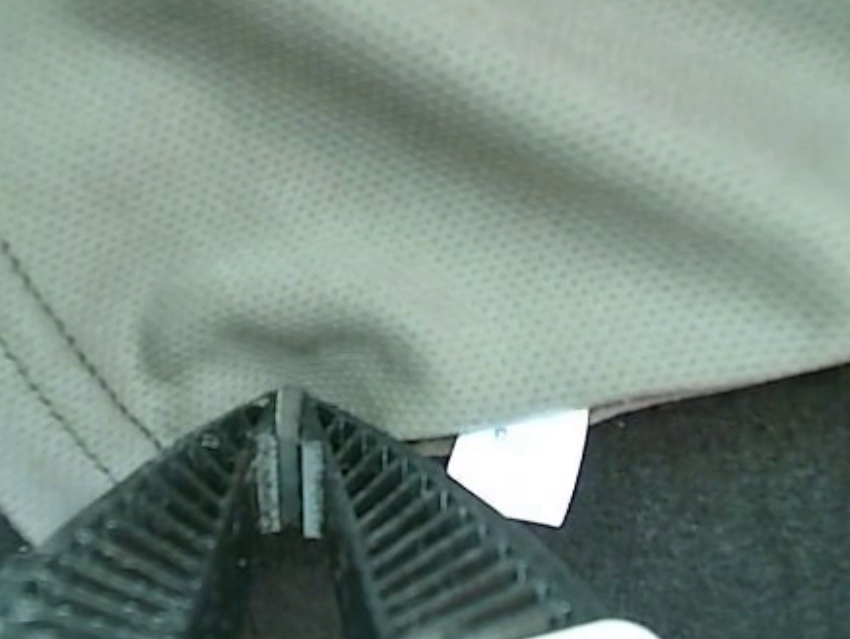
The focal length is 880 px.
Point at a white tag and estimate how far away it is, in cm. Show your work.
Location: (524, 467)
Edges: (454, 444), (577, 470)
Size in the image = √((577 − 454)² + (470 − 444)²) = 126 px
True size ≈ 2.3 cm
Distance = focal length × true size / size in the image = 880 × 2.3 / 126 = 16.1 cm
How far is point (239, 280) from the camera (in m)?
0.145
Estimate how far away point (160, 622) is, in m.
0.092
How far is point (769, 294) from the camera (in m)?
0.147
